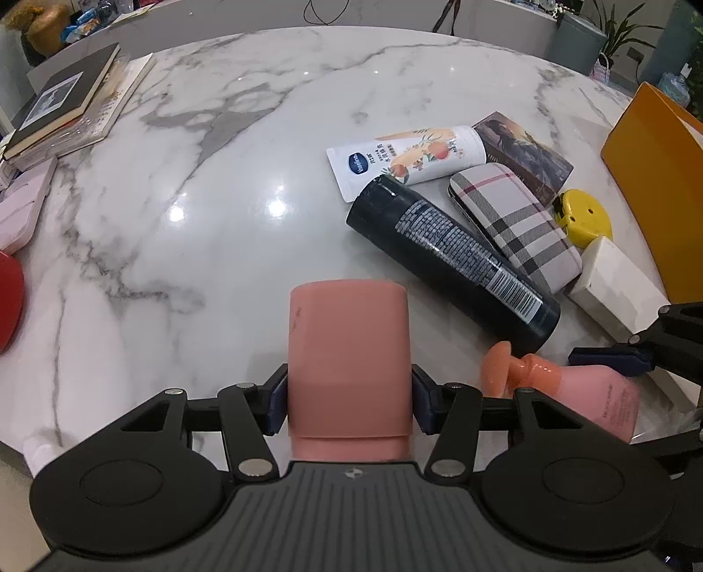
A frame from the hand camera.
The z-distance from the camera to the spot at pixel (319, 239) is 20.7 cm.
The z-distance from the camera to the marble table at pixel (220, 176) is 22.9 cm.
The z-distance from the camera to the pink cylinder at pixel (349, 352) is 11.7 cm.
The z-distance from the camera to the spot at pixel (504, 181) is 20.9 cm.
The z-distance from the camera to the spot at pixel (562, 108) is 31.3 cm.
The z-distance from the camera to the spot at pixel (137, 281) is 19.0 cm.
